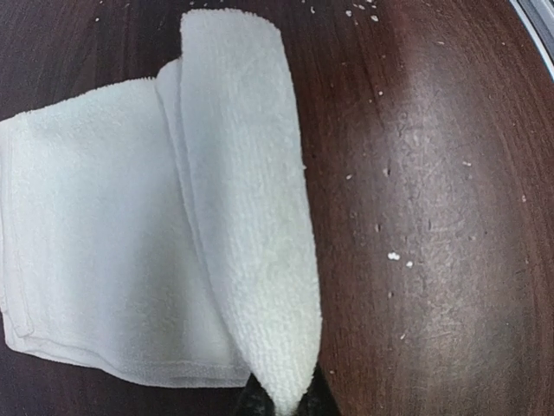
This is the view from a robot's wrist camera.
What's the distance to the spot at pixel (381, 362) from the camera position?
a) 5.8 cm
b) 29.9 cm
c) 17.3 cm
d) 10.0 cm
d
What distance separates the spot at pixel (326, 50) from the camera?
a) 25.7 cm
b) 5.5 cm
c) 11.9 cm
c
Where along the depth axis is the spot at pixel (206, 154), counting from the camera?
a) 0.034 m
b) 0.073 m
b
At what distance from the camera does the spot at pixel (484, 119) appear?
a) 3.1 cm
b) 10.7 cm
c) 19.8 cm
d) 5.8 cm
b
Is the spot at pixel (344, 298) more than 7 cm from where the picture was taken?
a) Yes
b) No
a
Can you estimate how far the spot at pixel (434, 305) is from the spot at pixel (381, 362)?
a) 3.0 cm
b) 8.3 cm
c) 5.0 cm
a
